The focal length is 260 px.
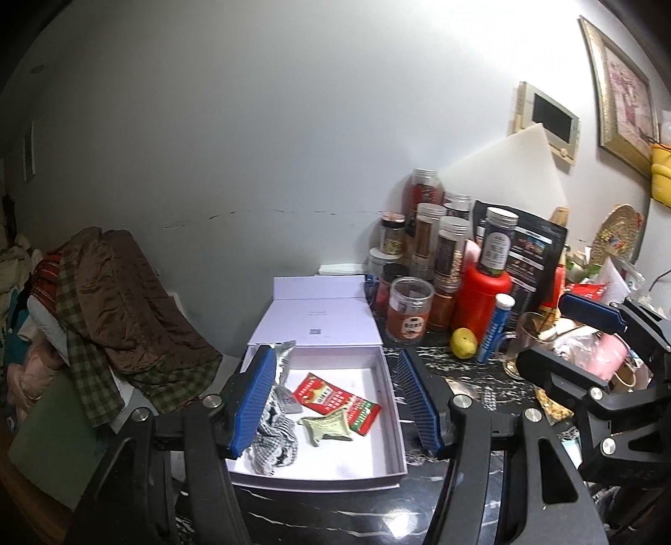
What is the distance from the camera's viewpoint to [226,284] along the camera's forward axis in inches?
30.01

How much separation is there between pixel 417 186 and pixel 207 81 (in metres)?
0.61

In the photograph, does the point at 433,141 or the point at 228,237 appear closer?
the point at 433,141

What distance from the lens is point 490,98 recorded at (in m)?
0.41

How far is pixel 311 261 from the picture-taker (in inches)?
27.27

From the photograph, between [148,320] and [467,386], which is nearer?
[467,386]

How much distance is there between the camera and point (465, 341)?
1.393 feet

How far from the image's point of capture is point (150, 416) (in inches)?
2.37

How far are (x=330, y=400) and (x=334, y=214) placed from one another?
0.43m

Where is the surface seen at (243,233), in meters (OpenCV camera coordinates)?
(-0.251, -0.139, 0.671)

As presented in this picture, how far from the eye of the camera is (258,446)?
0.27 metres

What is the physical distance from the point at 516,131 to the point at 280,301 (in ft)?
2.40

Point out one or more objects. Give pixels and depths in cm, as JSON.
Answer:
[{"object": "red bottle", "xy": [482, 297], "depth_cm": 41.9}, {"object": "black pouch", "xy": [533, 260], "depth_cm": 40.0}, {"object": "green-gold packet", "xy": [330, 427], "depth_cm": 32.3}, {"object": "blue tube", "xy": [493, 332], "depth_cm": 38.7}, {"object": "lemon", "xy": [463, 342], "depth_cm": 42.6}, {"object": "red packet", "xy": [335, 402], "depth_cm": 36.3}]

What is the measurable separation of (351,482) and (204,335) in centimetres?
84.3

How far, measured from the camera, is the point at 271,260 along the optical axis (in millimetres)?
703

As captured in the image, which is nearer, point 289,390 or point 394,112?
point 289,390

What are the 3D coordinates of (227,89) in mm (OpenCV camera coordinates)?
(-271, -492, 470)

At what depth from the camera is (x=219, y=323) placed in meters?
0.85
